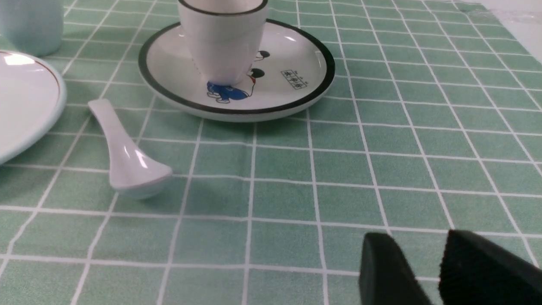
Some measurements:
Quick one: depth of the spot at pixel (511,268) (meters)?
Approx. 0.088 m
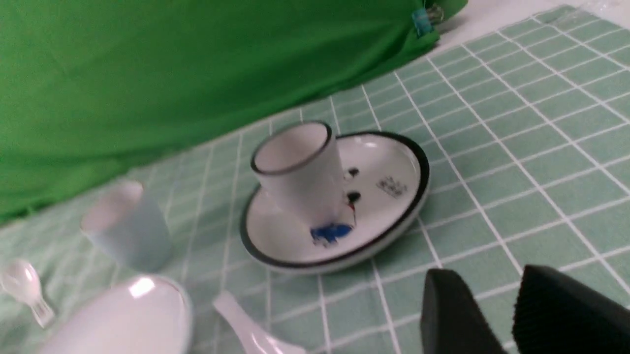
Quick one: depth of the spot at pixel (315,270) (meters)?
Approx. 0.361 m
